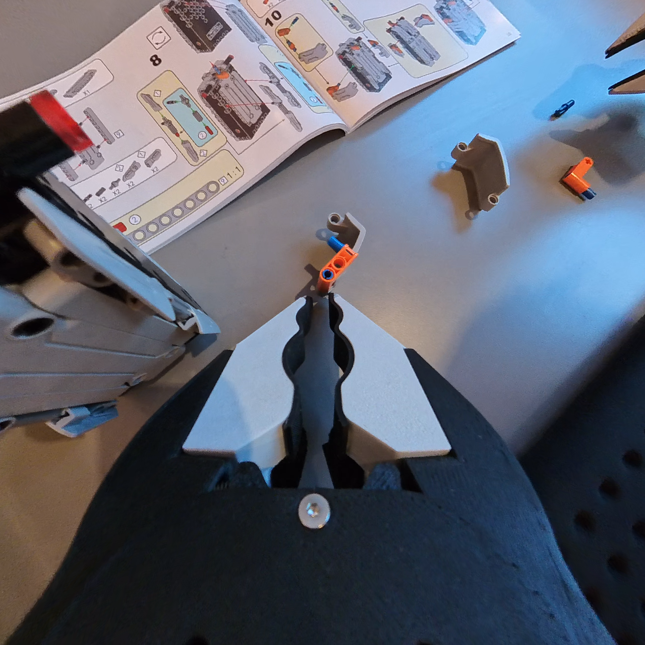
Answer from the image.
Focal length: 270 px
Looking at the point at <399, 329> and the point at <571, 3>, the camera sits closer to the point at <399, 329>.
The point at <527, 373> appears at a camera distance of 0.165 metres.
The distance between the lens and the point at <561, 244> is 0.188 metres.
